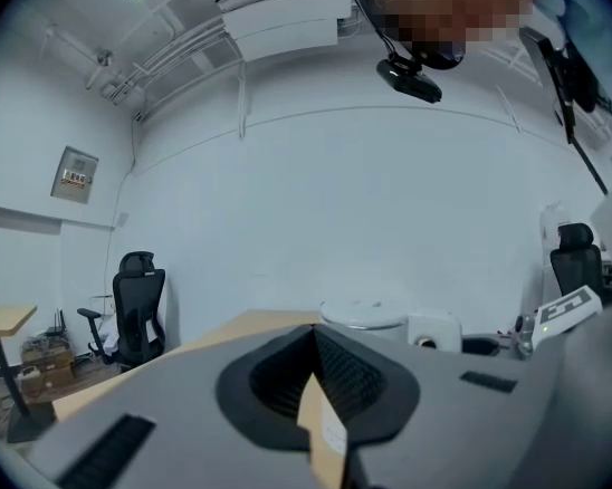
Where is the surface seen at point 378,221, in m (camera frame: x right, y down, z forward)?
(0.405, -0.130, 0.898)

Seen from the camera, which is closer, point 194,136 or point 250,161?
point 250,161

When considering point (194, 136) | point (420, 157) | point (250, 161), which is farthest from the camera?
point (194, 136)

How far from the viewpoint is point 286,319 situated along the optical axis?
0.803m

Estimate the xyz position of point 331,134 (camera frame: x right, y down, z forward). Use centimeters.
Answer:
(16.0, -72.2, 98.1)

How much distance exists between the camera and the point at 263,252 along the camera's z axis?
3.300 feet

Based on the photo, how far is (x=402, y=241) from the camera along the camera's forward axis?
2.837ft

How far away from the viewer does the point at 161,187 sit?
123.9cm

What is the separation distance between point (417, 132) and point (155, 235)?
7.177ft

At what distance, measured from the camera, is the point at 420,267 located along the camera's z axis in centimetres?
83.6

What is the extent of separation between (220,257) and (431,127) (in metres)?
1.703

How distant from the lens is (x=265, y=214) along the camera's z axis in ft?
3.348

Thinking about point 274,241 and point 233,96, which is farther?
point 233,96

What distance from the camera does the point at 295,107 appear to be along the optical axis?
1046 millimetres

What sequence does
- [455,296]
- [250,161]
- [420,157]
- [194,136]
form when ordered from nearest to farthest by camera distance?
[455,296] < [420,157] < [250,161] < [194,136]

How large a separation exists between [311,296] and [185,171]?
140.3cm

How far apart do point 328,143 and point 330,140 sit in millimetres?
28

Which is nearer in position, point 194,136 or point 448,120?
point 448,120

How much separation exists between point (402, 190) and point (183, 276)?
1.608 meters

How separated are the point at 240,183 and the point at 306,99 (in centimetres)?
80.7

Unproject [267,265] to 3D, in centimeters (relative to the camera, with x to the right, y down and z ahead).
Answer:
(-23.2, 12.4, 99.6)

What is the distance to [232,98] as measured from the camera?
3.838 feet

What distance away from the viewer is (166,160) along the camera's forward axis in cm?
125.7
